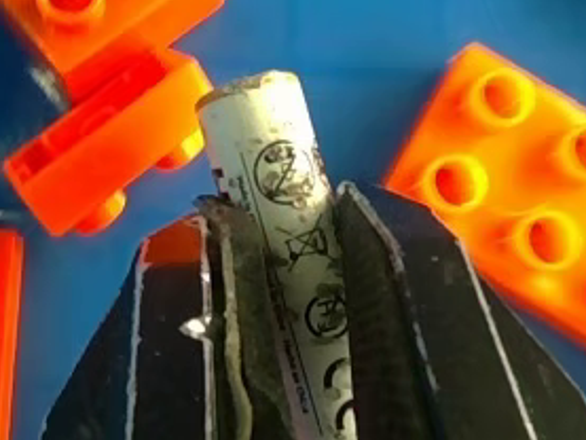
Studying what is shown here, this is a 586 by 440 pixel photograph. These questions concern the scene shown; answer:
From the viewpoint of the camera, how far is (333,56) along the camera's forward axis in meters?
0.136

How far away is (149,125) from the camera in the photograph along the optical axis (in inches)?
4.51

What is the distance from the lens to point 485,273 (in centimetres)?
12.3

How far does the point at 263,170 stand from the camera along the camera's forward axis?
0.318 feet

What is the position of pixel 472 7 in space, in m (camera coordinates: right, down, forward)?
(0.030, -0.036, 0.142)

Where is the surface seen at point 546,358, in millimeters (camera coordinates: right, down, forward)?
(20, 11, 70)

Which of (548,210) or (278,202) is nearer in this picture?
(278,202)

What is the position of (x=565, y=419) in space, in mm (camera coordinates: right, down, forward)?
(20, 15, 66)

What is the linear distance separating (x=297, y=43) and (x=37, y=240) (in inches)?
2.05

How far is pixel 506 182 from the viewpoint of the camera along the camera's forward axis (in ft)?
0.411

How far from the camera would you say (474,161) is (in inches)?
4.81

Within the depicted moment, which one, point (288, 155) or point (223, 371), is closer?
point (223, 371)

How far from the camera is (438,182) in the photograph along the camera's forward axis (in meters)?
0.124

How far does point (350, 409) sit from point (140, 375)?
3.8cm

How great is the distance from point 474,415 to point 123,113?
2.69 inches

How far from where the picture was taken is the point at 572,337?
0.129m

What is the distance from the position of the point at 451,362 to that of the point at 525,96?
7.0cm

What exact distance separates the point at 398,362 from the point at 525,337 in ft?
0.034

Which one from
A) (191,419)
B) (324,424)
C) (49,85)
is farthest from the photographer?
(49,85)

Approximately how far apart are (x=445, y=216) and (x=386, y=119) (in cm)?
2.1

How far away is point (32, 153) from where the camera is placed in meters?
0.116

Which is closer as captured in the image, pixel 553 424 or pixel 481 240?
pixel 553 424

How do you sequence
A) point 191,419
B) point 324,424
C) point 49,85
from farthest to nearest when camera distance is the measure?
1. point 49,85
2. point 324,424
3. point 191,419
